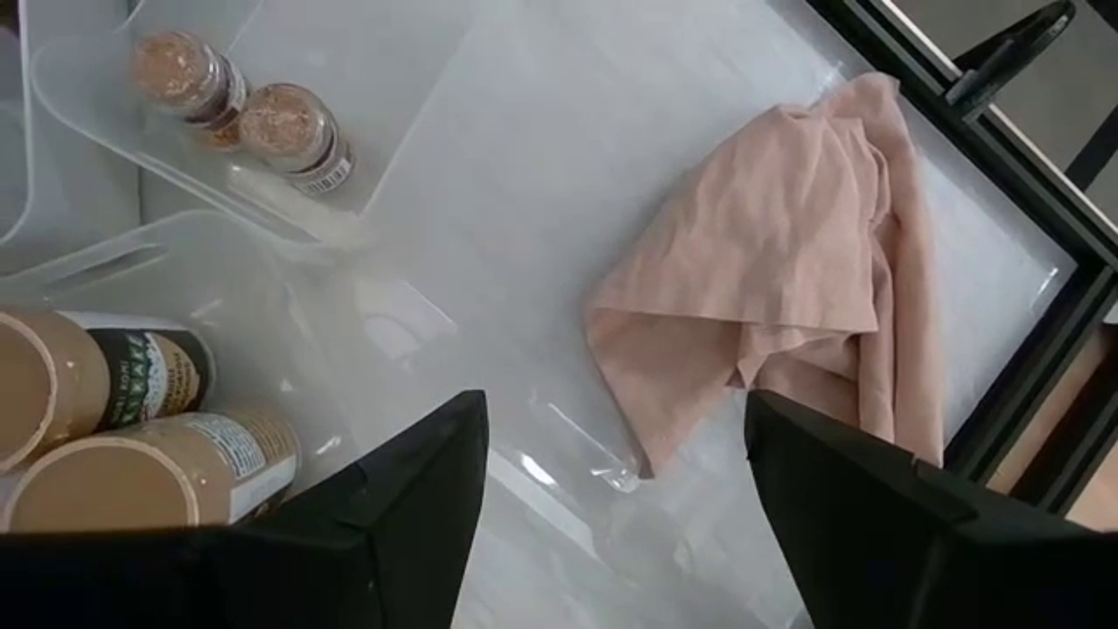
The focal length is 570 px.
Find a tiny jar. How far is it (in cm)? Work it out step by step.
Pixel: (292, 137)
Endpoints: (250, 98), (349, 176)
Apparent size = √((349 - 250)² + (176 - 98)²) = 126 px
Real size ≈ 5.7 cm
Distance from the camera = focal length × real size / apparent size = 570 × 5.7 / 126 = 25.8 cm
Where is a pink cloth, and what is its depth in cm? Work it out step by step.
Pixel: (766, 294)
Endpoints: (596, 294), (932, 266)
Apparent size = √((932 - 596)² + (294 - 266)²) = 337 px
Real size ≈ 18.0 cm
Distance from the camera = focal length × real size / apparent size = 570 × 18.0 / 337 = 30.4 cm
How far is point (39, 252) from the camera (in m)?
0.221
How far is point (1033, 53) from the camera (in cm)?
32.0
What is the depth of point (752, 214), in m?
0.283
